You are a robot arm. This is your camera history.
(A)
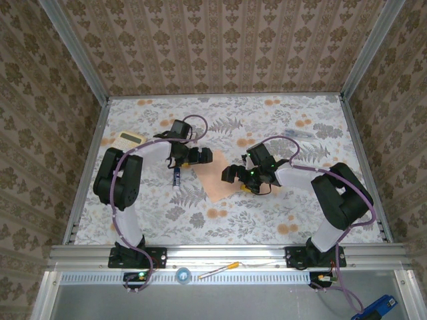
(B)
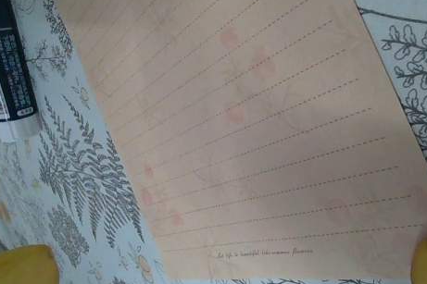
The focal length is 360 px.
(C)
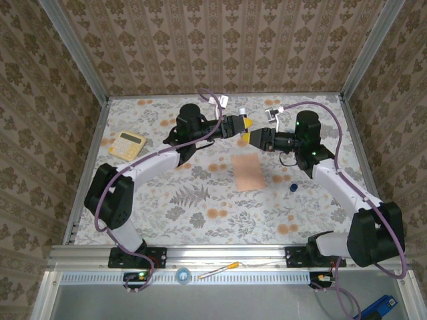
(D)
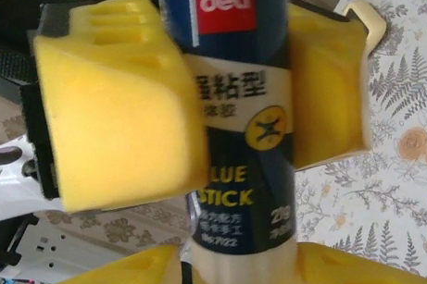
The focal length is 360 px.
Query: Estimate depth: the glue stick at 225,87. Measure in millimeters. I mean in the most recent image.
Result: Relative to the camera, the glue stick at 225,87 sits at a depth of 64 mm.
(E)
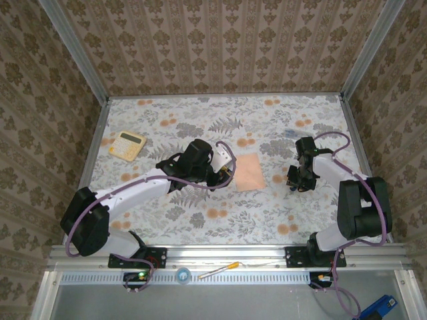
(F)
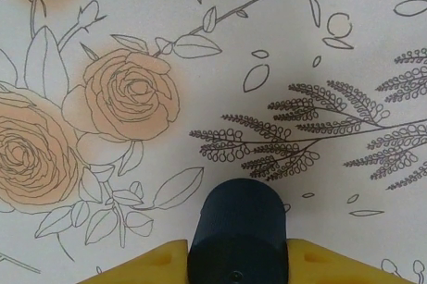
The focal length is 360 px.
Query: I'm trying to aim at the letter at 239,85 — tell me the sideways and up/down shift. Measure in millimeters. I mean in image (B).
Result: Aiming the tool tip at the letter at 239,85 without moving forward requires 1 mm to the right and 33 mm up.
